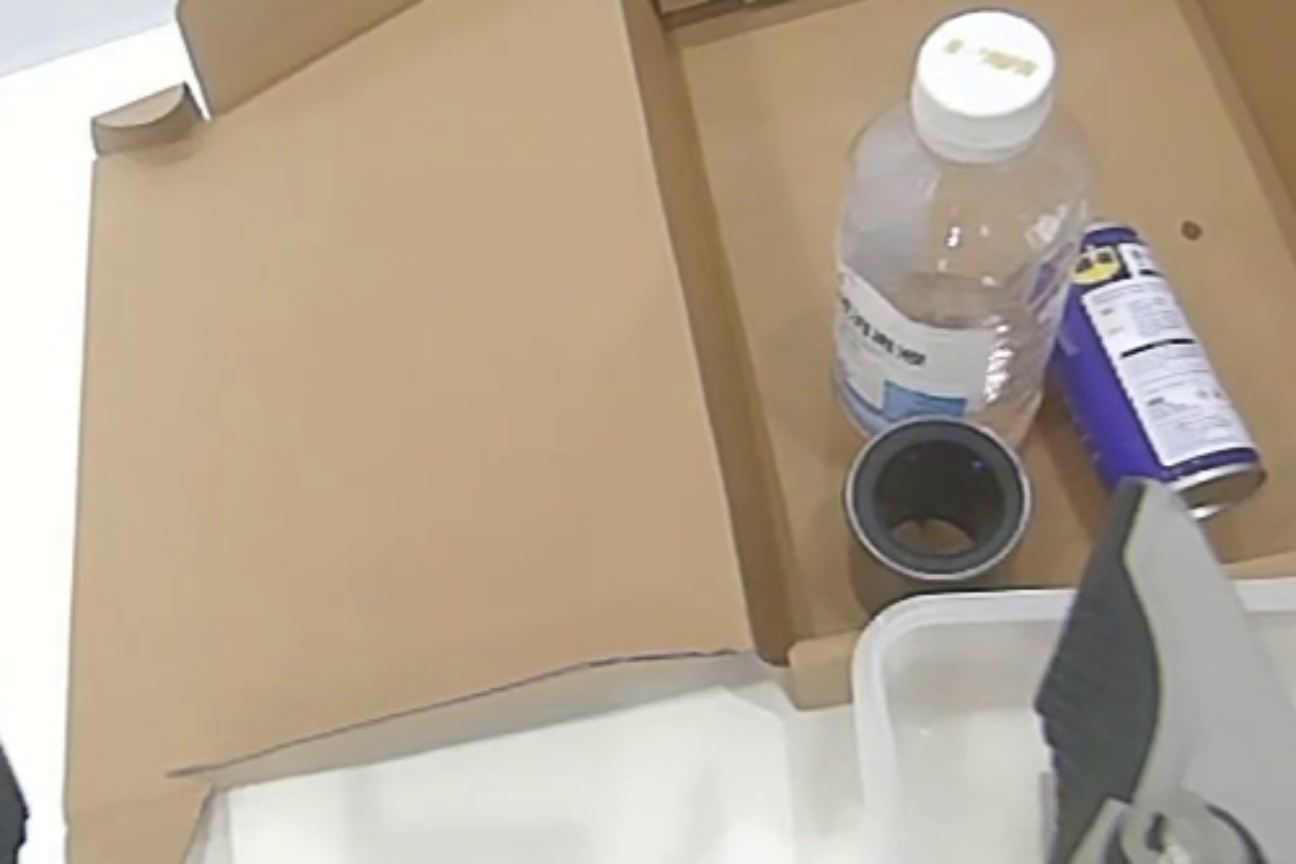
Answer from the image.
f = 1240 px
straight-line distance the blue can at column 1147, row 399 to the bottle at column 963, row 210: 5 inches
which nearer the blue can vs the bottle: the bottle
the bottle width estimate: 2 inches
